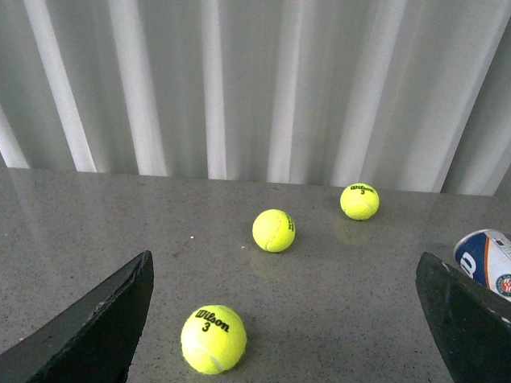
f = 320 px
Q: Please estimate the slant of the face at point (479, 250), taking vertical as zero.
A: ~37°
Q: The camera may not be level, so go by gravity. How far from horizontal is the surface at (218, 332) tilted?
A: ~31°
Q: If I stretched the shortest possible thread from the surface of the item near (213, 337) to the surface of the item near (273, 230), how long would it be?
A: ~154 millimetres
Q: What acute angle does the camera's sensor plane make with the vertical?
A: ~29°
